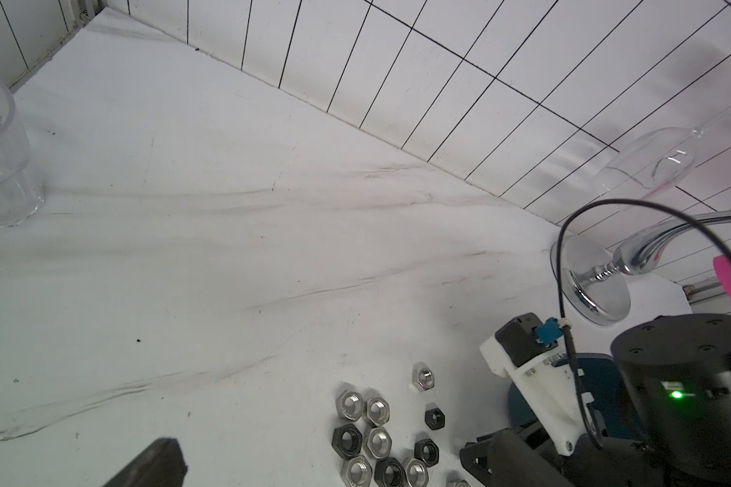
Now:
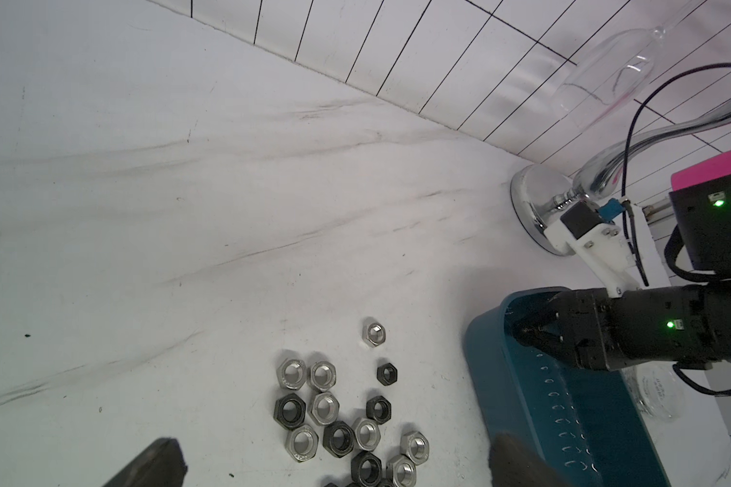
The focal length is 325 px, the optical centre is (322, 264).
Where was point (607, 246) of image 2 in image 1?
moved
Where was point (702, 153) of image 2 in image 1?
out of view
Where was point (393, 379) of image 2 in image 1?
[440, 425]
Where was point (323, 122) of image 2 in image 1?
[382, 181]
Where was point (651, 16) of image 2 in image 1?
[688, 115]
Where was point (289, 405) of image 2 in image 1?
[346, 435]
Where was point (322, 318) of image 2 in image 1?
[377, 358]
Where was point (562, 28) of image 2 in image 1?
[604, 119]
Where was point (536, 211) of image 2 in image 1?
[576, 279]
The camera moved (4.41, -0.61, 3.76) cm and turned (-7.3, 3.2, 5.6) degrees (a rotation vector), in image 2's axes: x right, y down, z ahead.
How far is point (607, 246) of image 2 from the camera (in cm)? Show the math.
Match in image 1: it moved, so can't triangulate
Depth by eye ≈ 30.0 cm
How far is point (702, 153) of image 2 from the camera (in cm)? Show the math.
Match in image 1: out of view, so can't triangulate
Depth by eye ≈ 53.6 cm
